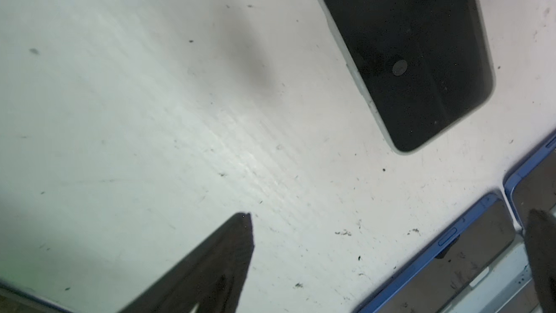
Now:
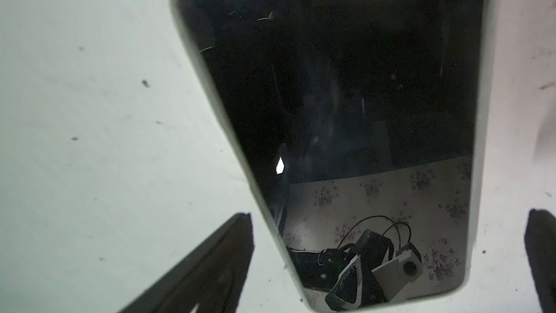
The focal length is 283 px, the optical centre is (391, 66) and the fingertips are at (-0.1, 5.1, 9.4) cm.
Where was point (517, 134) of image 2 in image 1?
out of view
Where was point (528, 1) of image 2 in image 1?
out of view
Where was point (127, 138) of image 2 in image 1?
[229, 29]
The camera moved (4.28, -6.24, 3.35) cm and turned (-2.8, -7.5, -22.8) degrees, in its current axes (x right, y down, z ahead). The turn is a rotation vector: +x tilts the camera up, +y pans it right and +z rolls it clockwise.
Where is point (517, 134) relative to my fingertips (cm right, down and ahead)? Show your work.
Match in image 1: out of view, so can't triangulate
Depth by eye ≈ 10.5 cm
Right of the camera = (x - centre x) · depth / focal length = (517 - 391) · 10.5 / 283 = 4.7 cm
Down from the camera = (y - centre y) · depth / focal length = (134 - 66) · 10.5 / 283 = 2.5 cm
From the fingertips = (right, down, depth) - fingertips = (4.7, 2.5, 10.5) - (-0.1, 5.1, 9.4) = (4.8, -2.6, 1.1) cm
If I closed now, would that point be between the fingertips? no
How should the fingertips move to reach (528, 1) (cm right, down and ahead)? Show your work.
Match in image 1: out of view, so can't triangulate
Depth by eye ≈ 8.1 cm
Right of the camera ≈ 3.9 cm
Down from the camera ≈ -1.7 cm
From the fingertips = (right, down, depth) - fingertips = (3.9, -1.7, 8.1) - (-0.1, 5.1, 9.4) = (4.0, -6.8, -1.3) cm
If I closed now, would that point be between the fingertips? no
